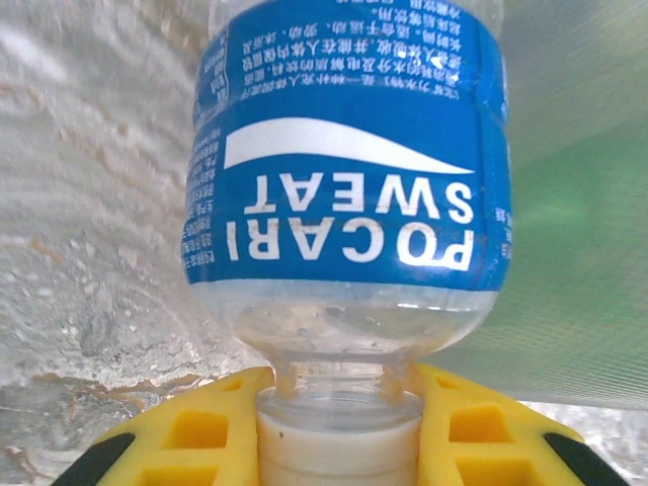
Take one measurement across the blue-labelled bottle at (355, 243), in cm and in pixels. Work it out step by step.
Actual span ≈ 6.0 cm
Edges: (182, 243), (510, 243)
Span in the image = 510 - 182 = 328 px
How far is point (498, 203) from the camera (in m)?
0.067
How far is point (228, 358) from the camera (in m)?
0.192
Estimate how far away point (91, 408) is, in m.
0.154
